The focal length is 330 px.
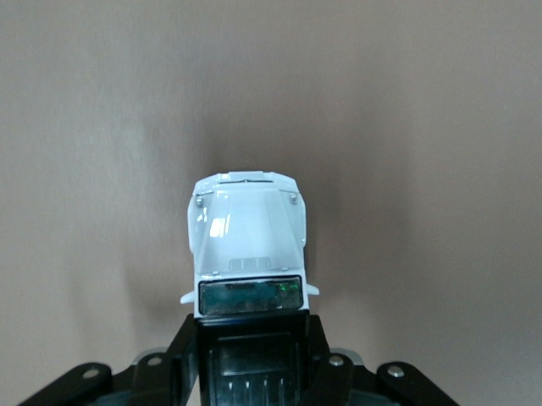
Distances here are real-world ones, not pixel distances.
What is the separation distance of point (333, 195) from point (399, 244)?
0.044 metres

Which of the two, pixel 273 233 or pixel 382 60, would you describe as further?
pixel 382 60

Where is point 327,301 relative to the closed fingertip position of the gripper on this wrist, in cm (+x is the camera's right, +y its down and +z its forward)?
(3.8, -1.4, 0.2)

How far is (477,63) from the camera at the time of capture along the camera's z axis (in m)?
0.159

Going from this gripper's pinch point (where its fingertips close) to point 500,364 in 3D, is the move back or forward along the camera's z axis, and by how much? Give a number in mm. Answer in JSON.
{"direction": "forward", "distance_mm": 23}

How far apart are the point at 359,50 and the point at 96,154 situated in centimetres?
12.6

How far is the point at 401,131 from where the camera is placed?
15.9 centimetres

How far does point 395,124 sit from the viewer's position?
0.518ft

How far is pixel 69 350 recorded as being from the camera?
0.151m

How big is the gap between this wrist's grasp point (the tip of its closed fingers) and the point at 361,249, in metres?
0.068

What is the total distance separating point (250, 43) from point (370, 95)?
6.0 centimetres

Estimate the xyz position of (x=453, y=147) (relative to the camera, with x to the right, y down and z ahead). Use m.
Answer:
(0.090, -0.030, 0.163)

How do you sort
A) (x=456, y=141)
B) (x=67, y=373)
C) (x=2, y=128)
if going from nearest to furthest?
1. (x=67, y=373)
2. (x=2, y=128)
3. (x=456, y=141)

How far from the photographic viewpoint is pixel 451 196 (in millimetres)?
167

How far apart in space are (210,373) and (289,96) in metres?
0.119

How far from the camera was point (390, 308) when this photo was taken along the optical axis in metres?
0.172

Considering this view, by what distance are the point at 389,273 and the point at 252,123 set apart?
0.102m

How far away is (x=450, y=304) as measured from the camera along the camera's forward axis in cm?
17.7

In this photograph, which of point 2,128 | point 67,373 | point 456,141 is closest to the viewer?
point 67,373

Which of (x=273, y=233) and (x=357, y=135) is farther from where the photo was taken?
(x=357, y=135)

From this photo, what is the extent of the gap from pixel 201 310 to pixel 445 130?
14.2 centimetres

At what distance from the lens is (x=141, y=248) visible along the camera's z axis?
0.488 feet

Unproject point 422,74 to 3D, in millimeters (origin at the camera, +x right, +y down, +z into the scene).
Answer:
(71, -63, 156)

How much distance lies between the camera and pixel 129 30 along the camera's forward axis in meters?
0.135

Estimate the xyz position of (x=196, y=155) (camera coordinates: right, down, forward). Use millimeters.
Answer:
(-34, -23, 146)

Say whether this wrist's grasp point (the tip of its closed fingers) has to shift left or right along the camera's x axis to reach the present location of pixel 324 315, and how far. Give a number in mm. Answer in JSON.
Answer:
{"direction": "right", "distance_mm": 36}

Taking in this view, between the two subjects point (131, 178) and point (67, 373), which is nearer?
point (67, 373)
